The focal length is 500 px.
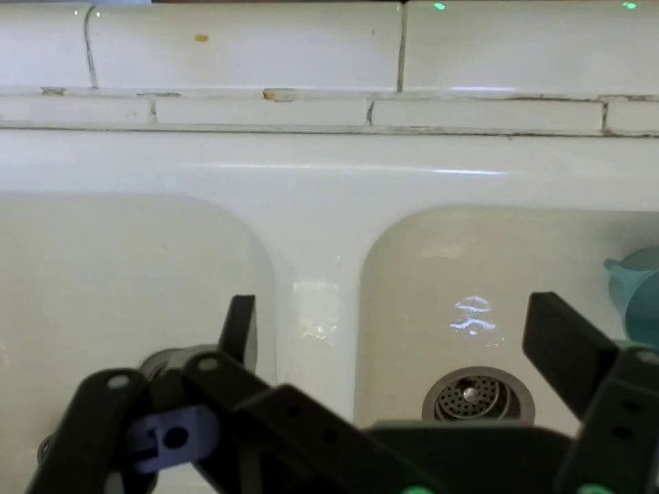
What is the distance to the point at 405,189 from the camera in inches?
11.38

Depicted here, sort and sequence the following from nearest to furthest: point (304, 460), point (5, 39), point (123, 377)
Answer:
point (304, 460) < point (123, 377) < point (5, 39)

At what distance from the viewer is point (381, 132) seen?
0.929 ft

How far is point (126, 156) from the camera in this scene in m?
0.28

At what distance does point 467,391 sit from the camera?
0.58 metres

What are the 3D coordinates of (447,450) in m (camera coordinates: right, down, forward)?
(0.021, 0.036, 0.091)

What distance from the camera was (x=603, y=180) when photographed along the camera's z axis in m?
0.28

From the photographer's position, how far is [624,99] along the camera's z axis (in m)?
0.27

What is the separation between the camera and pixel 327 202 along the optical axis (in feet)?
0.97

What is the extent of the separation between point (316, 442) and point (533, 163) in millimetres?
240

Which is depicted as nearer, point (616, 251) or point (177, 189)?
point (177, 189)

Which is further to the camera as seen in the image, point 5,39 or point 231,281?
point 231,281

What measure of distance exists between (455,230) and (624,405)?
1.358ft

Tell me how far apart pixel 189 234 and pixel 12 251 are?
0.604 feet

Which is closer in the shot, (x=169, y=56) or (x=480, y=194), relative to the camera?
(x=169, y=56)

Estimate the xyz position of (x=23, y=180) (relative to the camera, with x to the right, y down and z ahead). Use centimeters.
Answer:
(-17.9, -3.9, 28.5)

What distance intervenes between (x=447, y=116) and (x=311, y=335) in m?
0.16

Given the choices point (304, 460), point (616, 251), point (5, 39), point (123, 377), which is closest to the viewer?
point (304, 460)

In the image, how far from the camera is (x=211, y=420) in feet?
0.37

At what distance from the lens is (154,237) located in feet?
1.59

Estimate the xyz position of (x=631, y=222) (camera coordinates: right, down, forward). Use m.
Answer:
(0.278, -0.023, 0.484)

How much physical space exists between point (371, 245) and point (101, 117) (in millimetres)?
174

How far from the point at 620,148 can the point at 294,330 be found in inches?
8.53
